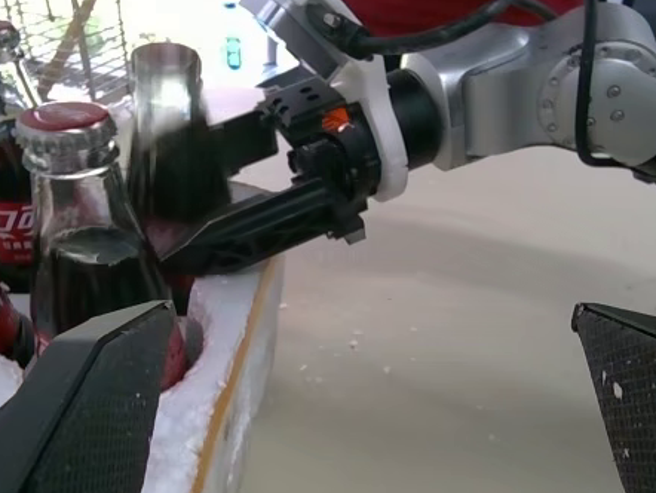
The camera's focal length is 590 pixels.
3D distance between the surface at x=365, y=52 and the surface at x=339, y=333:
17.4 centimeters
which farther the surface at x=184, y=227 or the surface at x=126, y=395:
The surface at x=184, y=227
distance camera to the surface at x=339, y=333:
36.7 centimeters
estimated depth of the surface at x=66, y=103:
18.1 centimeters
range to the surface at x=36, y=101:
26.0 centimeters
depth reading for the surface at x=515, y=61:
27.4 centimeters
